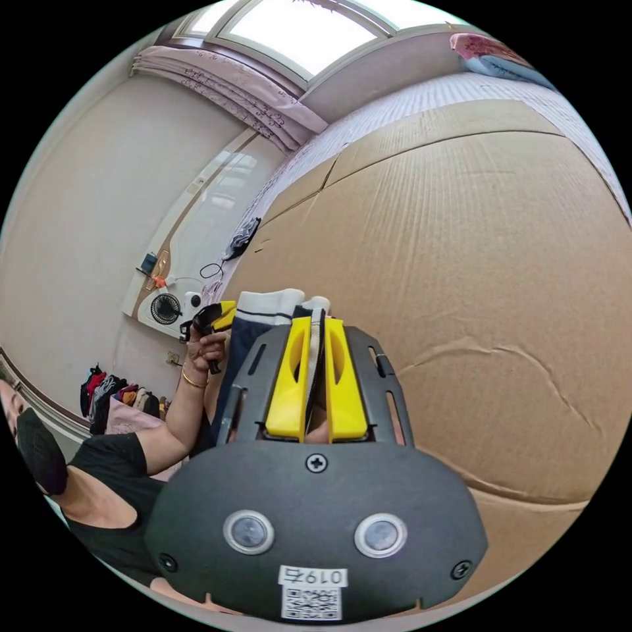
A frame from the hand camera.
Prompt: Camera distance of the surface at (395, 237)?
Response: 26 cm

Prompt: How far from the camera would you say the surface at (170, 359) is?
Response: 170 cm

Prompt: checking depth order, the surface at (313, 170) or the surface at (273, 286) nearer the camera?
Response: The surface at (273, 286)

Prompt: Distance of the surface at (369, 157) from the lens?
Response: 44 cm

Prompt: Out of the surface at (447, 449) and the surface at (400, 296), which is closer in?
Response: The surface at (447, 449)

Prompt: how far is it the surface at (400, 296) to the surface at (369, 157)
Response: 54 cm

